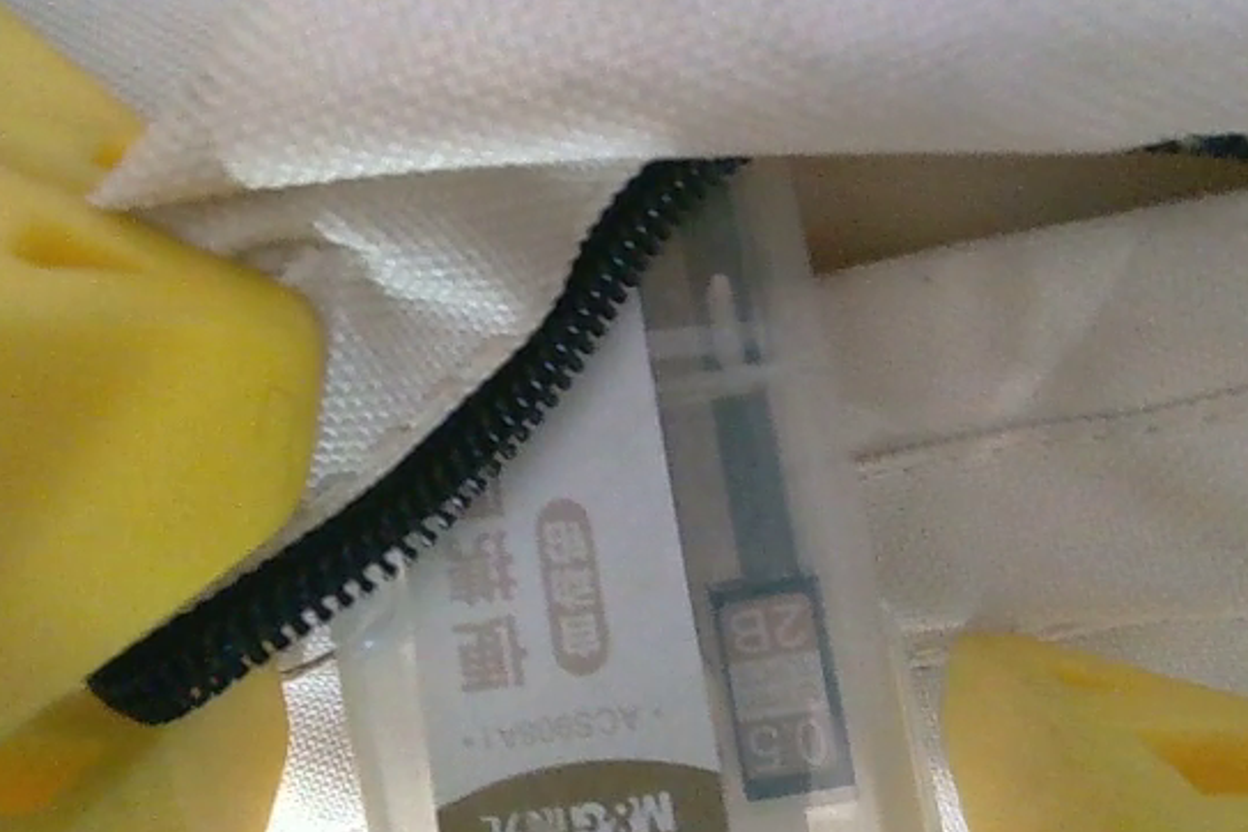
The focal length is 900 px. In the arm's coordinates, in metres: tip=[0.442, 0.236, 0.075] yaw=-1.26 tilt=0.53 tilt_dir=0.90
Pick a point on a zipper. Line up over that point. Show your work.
Zipper: pixel (440, 481)
Going straight down, the gripper lands at: (613, 683)
Gap right in the image: about -0.007 m
Gap up in the image: about 0.024 m
Image right, in the arm's axes = (cos(yaw), sin(yaw)) = (cos(-1.26), sin(-1.26)) = (0.306, -0.952)
Image up, in the arm's axes = (-sin(yaw), cos(yaw)) = (0.952, 0.306)
Move = gap right * image right + gap up * image up = -0.007 * (0.306, -0.952) + 0.024 * (0.952, 0.306) = (0.021, 0.014) m
Goal = tip + move = (0.442, 0.236) + (0.021, 0.014) = (0.463, 0.250) m
Length of the move = sqrt(0.021^2 + 0.014^2) = 0.025 m
Lined up to begin with (within 0.02 m)? 0.025 >= 0.02, so no
